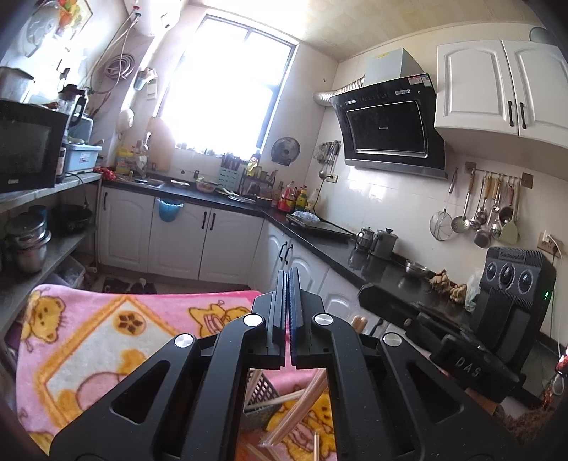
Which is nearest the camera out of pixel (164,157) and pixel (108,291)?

Pixel (108,291).

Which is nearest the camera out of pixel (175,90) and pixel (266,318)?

Pixel (266,318).

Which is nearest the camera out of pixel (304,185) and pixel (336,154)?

Pixel (336,154).

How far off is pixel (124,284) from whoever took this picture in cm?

Around 124 centimeters.

